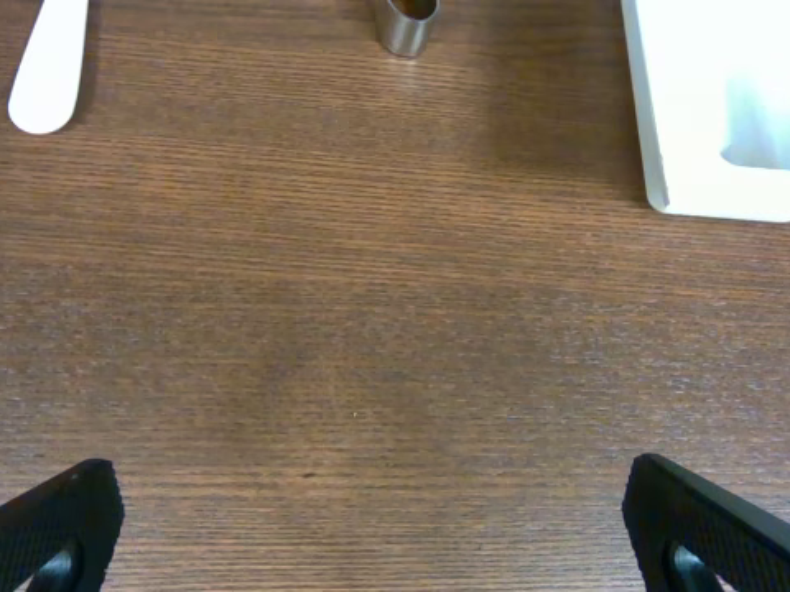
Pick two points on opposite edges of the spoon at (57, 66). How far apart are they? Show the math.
True size ≈ 2.2 cm
Edges: (21, 58), (79, 71)
Apparent size = √((79 − 21)² + (71 − 58)²) = 59 px
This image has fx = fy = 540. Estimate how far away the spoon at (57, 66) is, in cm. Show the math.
Depth = focal length × true size / apparent size = 540 × 2.2 / 59 = 20.1 cm
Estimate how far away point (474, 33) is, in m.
0.220
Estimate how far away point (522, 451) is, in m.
0.173
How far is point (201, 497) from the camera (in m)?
0.161
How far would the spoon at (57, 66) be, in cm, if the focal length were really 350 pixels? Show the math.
Depth = focal length × true size / apparent size = 350 × 2.2 / 59 = 13.1 cm
